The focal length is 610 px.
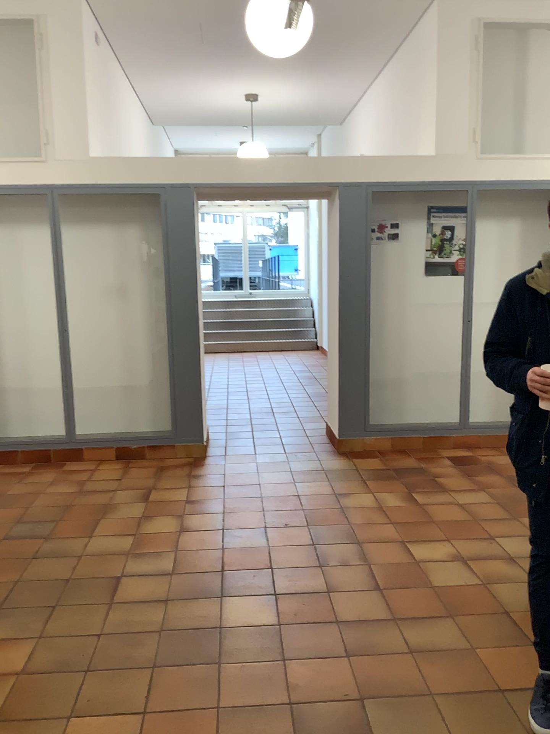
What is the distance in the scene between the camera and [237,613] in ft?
8.82

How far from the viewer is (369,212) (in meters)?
4.93

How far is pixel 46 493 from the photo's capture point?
417cm

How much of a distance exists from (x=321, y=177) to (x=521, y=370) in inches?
118

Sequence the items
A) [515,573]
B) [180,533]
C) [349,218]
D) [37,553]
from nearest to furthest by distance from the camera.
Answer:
[515,573]
[37,553]
[180,533]
[349,218]

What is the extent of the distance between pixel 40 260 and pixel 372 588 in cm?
352

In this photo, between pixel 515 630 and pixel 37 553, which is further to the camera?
pixel 37 553

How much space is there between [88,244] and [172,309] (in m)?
0.84

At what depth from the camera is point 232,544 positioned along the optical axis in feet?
11.1

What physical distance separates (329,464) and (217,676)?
8.38 ft

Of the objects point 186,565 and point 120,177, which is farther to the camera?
point 120,177

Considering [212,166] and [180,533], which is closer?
[180,533]

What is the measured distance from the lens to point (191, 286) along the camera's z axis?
4.87 m

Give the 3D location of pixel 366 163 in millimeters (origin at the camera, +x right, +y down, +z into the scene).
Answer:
(746, -1569, 4891)

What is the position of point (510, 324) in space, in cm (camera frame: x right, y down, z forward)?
(88, -13, 227)

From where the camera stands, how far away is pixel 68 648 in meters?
2.45

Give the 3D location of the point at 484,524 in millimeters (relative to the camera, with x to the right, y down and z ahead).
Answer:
(1229, 968, 3559)

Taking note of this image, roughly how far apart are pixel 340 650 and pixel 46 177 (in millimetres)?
3858

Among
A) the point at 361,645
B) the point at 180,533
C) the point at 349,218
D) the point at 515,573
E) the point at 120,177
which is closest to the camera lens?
the point at 361,645

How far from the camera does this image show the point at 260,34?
129 inches

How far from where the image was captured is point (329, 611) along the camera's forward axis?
270cm

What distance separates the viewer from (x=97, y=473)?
4590mm

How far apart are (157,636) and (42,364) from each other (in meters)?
3.02
